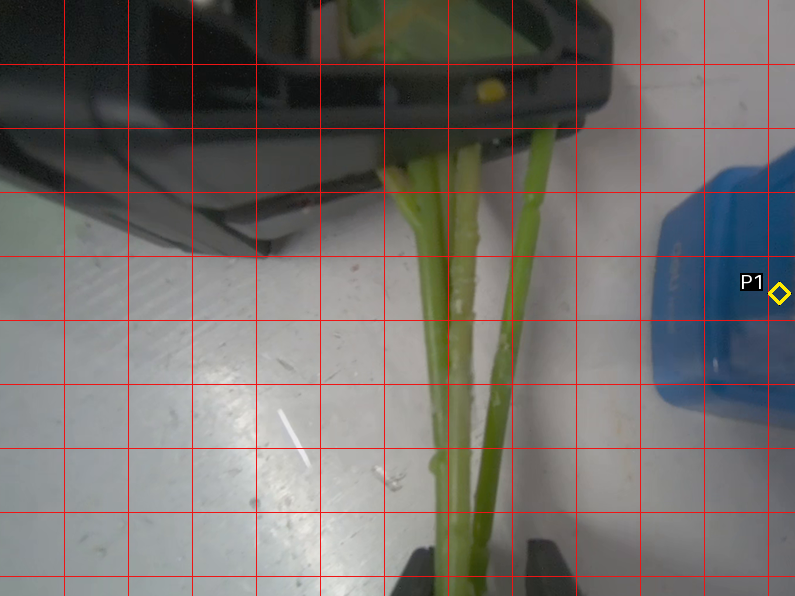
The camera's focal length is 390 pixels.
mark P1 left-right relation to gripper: right
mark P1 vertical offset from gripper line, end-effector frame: up 61 mm
